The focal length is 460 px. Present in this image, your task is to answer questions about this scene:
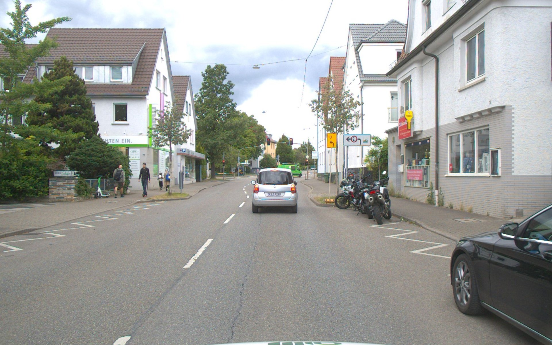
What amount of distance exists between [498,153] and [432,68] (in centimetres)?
658

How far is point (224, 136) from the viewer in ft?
232

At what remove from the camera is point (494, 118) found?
13.9 meters

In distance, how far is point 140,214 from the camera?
56.8 feet

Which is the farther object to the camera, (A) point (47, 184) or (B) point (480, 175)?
(A) point (47, 184)

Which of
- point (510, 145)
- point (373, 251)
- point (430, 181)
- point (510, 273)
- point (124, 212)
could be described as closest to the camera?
point (510, 273)

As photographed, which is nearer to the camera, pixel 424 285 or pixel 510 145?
pixel 424 285

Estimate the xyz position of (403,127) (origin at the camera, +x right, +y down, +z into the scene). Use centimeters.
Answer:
(590, -192, 2232)

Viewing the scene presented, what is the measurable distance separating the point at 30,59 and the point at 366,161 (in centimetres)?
2014

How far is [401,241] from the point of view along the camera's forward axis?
410 inches

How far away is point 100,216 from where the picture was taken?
1653 centimetres

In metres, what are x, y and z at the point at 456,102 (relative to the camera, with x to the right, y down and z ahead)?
(6.31, -2.31, 16.65)

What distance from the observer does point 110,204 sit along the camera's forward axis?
21011mm

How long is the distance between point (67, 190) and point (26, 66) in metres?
5.62

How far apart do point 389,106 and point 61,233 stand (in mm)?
25398

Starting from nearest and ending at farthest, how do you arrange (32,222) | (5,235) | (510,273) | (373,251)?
(510,273) → (373,251) → (5,235) → (32,222)

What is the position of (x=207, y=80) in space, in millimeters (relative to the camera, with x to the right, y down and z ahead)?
(-11810, -13794, 74968)

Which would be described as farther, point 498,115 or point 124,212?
point 124,212

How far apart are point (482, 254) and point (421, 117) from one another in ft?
53.6

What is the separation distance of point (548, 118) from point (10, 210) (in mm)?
18057

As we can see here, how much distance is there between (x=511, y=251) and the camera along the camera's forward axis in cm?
424

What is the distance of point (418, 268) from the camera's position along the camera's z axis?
7.55 meters

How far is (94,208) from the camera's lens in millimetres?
19387
